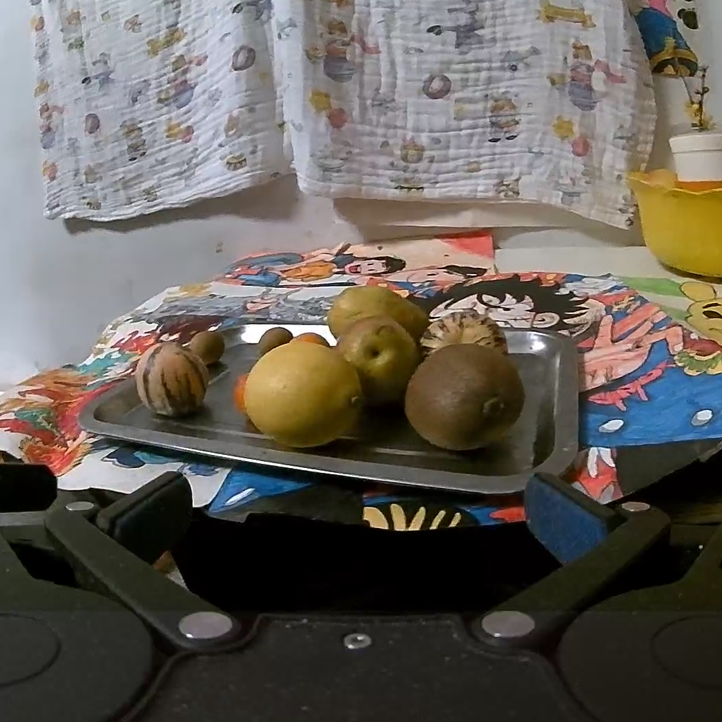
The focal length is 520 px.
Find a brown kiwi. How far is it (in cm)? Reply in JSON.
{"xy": [464, 397], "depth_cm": 23.5}
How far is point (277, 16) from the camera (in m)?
0.564
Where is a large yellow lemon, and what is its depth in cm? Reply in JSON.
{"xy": [303, 395], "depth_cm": 25.2}
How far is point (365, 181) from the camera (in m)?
0.628
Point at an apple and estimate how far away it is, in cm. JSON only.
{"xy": [377, 350], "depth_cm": 28.3}
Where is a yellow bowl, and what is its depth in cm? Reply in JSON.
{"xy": [710, 232], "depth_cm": 41.7}
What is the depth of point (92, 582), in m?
0.063
